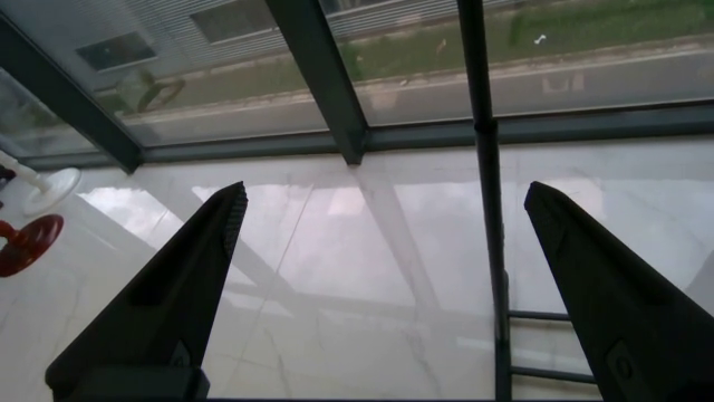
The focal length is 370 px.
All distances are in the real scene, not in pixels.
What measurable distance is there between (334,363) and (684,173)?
1144mm

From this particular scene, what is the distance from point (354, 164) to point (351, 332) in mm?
689

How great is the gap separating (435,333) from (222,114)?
130.3 centimetres

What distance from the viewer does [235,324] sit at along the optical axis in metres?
1.24

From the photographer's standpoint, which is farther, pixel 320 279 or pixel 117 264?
pixel 117 264

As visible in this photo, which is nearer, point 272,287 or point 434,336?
point 434,336

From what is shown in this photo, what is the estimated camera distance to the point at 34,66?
1650 mm

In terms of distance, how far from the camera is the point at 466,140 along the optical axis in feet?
4.36

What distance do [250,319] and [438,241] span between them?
682mm

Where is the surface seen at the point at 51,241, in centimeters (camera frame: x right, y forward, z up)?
(-158.2, 191.7, -21.1)

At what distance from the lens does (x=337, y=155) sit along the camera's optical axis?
5.188ft

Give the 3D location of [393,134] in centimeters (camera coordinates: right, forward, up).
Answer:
(16.4, 146.1, 26.9)

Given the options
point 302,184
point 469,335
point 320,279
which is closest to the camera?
point 469,335

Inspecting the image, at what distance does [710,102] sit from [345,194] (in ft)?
3.84

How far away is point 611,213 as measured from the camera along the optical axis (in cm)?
104.0

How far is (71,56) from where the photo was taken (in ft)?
5.40

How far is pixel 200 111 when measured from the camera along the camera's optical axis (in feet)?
5.58

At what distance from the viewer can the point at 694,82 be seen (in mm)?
1028

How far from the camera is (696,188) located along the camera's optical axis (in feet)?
3.28

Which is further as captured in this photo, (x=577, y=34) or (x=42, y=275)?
(x=42, y=275)

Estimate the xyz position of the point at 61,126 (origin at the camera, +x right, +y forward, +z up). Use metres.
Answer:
(-1.737, 2.177, 0.450)

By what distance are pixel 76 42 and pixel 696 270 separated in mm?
2314

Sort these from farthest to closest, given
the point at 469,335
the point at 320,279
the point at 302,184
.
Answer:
the point at 302,184
the point at 320,279
the point at 469,335
